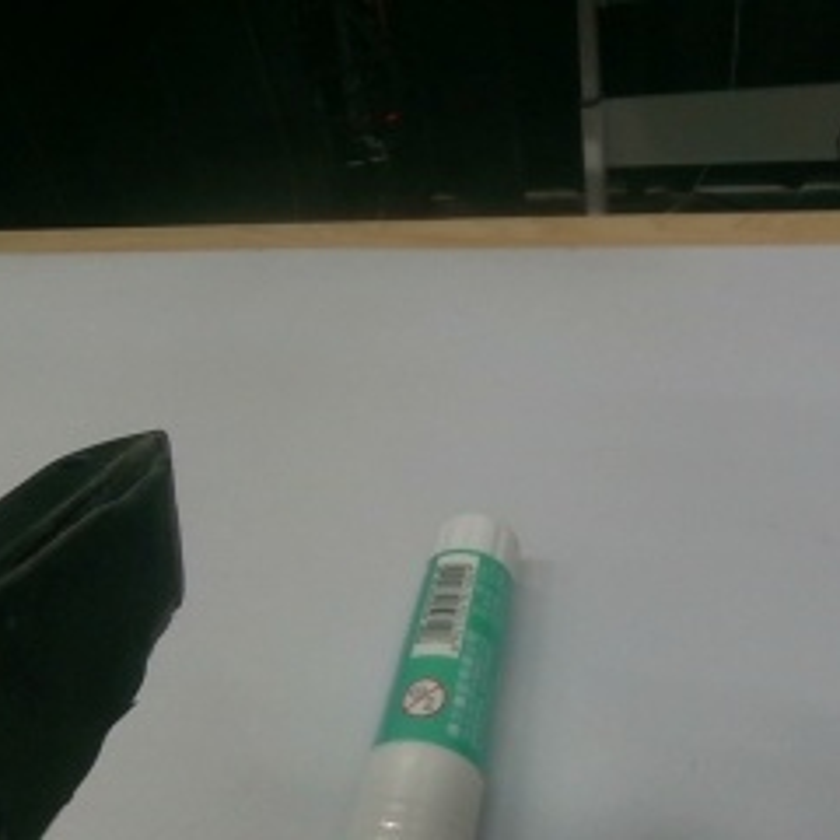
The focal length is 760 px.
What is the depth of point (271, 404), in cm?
32.5
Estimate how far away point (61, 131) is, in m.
1.71
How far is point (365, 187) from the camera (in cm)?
191.3
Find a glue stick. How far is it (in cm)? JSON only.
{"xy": [428, 761], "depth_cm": 15.3}
